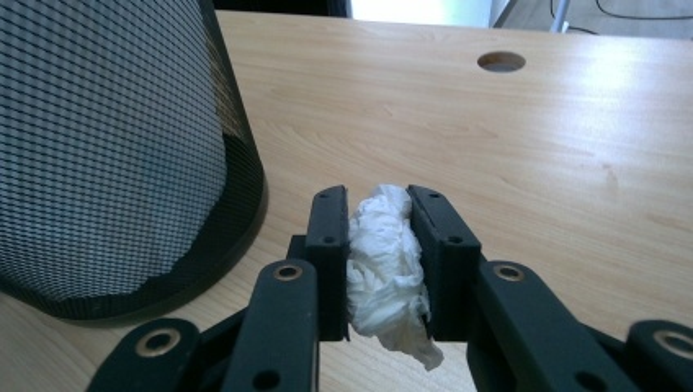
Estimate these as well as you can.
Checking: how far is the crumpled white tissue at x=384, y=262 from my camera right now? Looks like 8.3 centimetres.
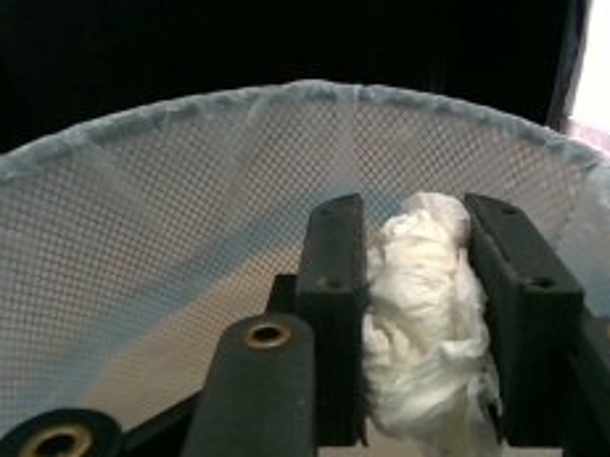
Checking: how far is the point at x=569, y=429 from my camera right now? Looks like 7.4 centimetres.
